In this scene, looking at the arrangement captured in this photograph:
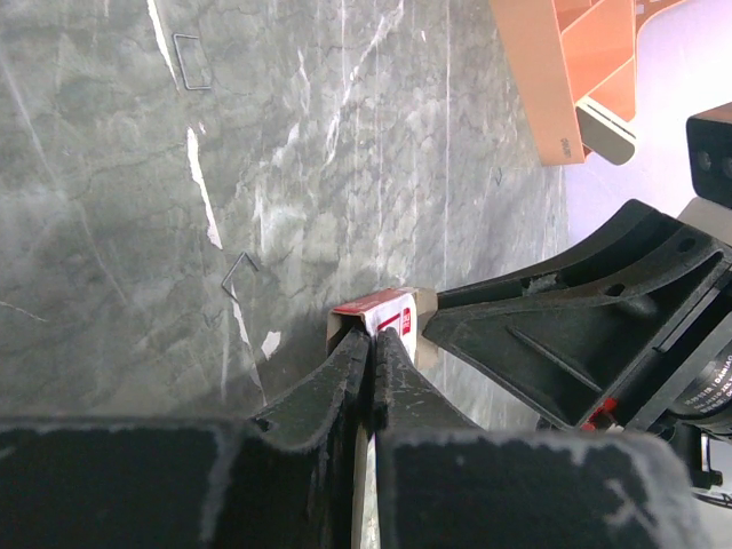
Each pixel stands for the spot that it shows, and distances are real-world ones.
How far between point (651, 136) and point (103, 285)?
699 millimetres

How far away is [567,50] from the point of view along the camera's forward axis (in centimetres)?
43.1

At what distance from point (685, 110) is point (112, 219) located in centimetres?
69.6

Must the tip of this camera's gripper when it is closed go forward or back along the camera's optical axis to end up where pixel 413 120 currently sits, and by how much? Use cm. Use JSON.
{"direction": "forward", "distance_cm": 8.5}

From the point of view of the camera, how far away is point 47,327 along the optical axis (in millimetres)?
96

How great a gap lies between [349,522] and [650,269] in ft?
0.545

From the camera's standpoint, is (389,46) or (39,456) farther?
(389,46)

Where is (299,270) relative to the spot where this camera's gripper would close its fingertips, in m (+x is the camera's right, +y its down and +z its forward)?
(-0.024, -0.020, 0.012)

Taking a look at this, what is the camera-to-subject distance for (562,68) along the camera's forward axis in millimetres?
377

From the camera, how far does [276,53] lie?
151 millimetres

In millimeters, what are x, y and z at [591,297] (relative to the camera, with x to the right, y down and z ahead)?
(92, 10, 195)

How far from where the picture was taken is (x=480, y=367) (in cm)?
21.7

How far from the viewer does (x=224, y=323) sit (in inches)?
5.27

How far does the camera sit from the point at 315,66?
0.550 ft

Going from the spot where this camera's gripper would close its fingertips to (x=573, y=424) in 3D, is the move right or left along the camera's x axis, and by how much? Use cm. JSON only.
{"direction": "right", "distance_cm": 8.7}

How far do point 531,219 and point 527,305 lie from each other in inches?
10.81

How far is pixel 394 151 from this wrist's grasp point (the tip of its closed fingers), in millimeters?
100

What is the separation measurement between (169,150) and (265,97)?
40 mm

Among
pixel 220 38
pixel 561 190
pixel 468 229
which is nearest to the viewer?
pixel 220 38

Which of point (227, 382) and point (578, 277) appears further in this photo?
point (578, 277)

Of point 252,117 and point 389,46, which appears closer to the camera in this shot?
point 252,117

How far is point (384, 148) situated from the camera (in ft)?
0.687

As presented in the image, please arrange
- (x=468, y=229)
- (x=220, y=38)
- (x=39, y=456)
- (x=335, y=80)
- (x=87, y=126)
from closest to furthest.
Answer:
(x=39, y=456), (x=87, y=126), (x=220, y=38), (x=335, y=80), (x=468, y=229)

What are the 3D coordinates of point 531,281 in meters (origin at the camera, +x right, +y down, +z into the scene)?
(0.077, 0.003, 0.225)

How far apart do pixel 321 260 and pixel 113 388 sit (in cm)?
8.0

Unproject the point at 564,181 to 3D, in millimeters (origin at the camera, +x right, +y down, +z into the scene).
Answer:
(260, -122, 630)

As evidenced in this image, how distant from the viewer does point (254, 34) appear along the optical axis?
0.144m
